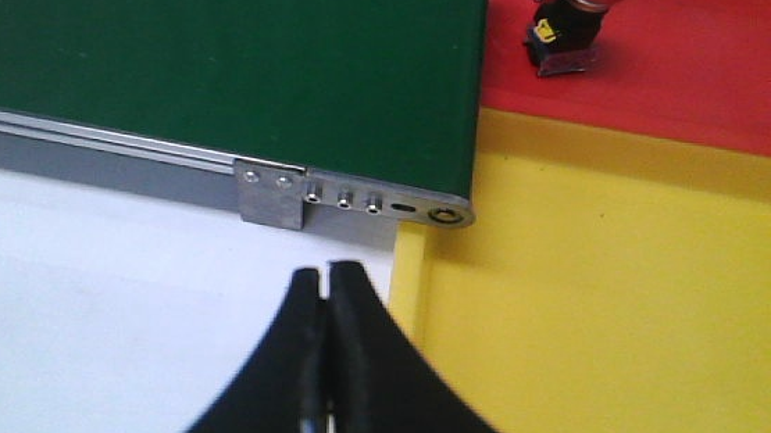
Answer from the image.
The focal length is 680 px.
Left or right: which direction should I push the red plastic tray near (x=682, y=68) to close its gap with the photo's centre line?
1: right 2: left
2
Is the pixel column number of the red plastic tray near (x=682, y=68) lower than that of the image's centre column?
1: yes 2: no
2
